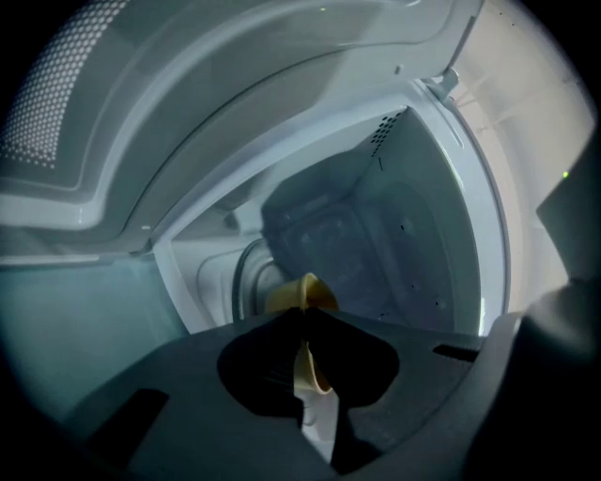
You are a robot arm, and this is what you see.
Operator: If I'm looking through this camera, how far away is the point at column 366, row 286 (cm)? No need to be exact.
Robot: approximately 29 cm
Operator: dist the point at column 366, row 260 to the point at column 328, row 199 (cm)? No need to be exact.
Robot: approximately 15 cm
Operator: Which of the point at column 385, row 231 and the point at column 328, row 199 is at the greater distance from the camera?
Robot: the point at column 328, row 199
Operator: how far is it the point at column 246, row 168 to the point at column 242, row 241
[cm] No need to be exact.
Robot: approximately 11 cm
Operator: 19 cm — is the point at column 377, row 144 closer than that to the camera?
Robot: yes
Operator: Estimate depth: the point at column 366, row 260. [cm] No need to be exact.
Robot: approximately 28 cm
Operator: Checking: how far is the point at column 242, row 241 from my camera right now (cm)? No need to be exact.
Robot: approximately 16 cm
